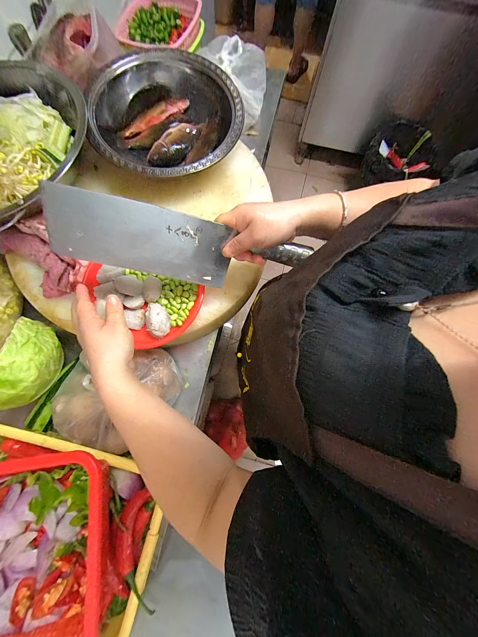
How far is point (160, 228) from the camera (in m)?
0.288
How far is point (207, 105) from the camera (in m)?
0.379
